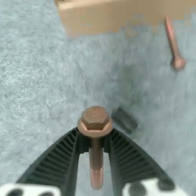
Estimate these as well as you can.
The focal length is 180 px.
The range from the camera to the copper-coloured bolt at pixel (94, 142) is 11.7cm.
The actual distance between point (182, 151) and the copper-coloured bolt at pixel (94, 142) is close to 17.7cm.
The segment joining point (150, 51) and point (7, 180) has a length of 25.6cm.
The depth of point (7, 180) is 23.8cm.
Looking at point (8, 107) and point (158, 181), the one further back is point (8, 107).
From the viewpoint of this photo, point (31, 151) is 24.4cm away.
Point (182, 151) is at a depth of 24.4cm.
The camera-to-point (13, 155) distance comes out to 24.3cm.
